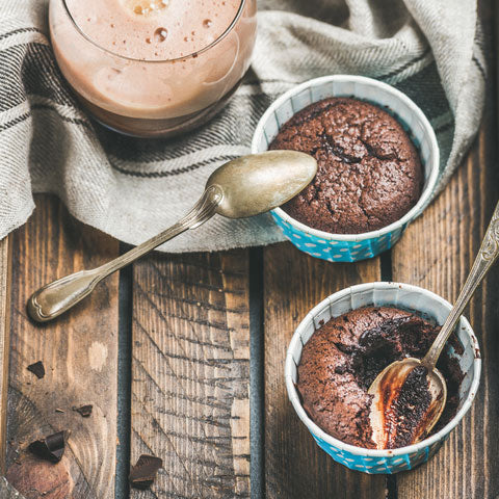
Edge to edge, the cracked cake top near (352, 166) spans 56 mm.
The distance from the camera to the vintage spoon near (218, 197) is 477 mm.
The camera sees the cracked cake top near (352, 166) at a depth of 481 mm.
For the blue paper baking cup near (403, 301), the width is 73 mm.
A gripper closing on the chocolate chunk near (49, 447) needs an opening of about 10 mm.
